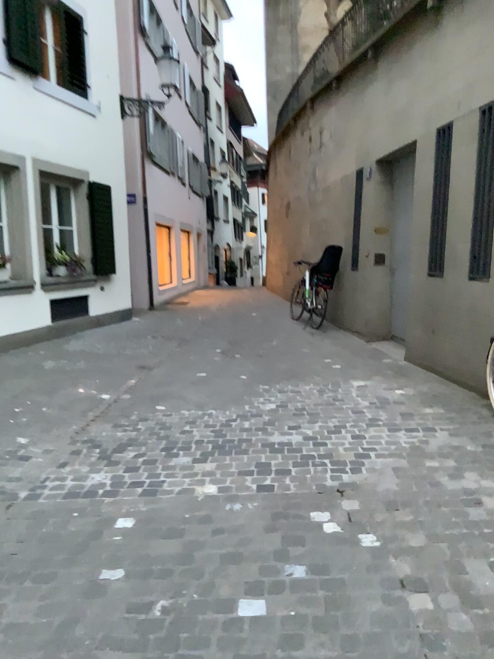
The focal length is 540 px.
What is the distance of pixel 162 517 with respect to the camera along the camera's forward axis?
8.95 feet

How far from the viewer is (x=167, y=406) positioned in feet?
15.0

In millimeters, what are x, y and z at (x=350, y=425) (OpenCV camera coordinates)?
(762, 751, 3990)

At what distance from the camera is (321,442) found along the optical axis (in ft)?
12.0

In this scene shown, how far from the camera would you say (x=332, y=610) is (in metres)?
1.98

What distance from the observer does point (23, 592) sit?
7.15 feet

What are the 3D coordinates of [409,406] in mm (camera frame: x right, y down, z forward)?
(1304, 675, 4352)

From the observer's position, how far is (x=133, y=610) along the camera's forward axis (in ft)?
6.72

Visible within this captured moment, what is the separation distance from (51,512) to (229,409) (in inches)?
73.1

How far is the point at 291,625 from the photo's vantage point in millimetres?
1909

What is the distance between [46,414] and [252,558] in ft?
9.03

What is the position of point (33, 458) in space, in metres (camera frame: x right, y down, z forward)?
(-1.42, 0.91, 3.63)

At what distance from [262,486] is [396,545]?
2.83 ft

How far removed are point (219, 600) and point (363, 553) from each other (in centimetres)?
65

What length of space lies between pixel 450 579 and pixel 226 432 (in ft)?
6.80

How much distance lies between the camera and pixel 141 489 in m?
3.07

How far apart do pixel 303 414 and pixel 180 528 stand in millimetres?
1838

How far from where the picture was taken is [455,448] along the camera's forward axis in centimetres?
346
